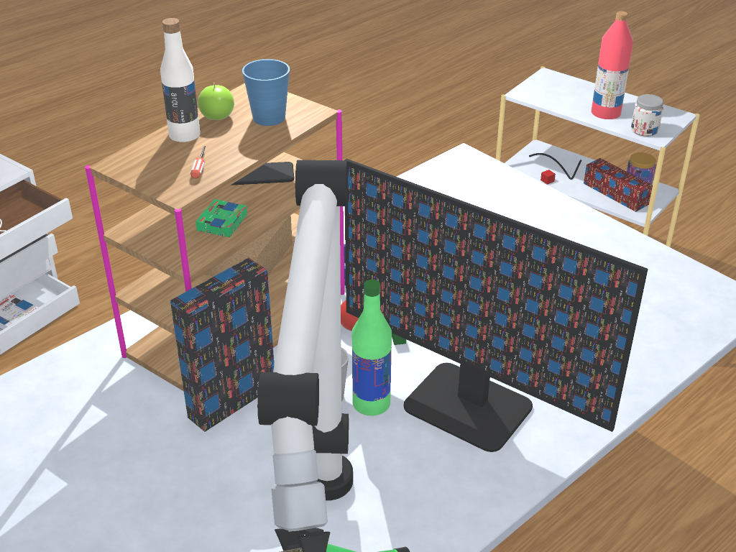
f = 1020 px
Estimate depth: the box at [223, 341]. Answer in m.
~1.91 meters.

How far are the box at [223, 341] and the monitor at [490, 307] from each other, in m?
~0.50 meters.

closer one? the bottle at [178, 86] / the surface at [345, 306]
The bottle at [178, 86].

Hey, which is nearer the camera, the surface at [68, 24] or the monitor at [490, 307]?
The monitor at [490, 307].

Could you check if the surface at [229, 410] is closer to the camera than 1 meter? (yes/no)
No.

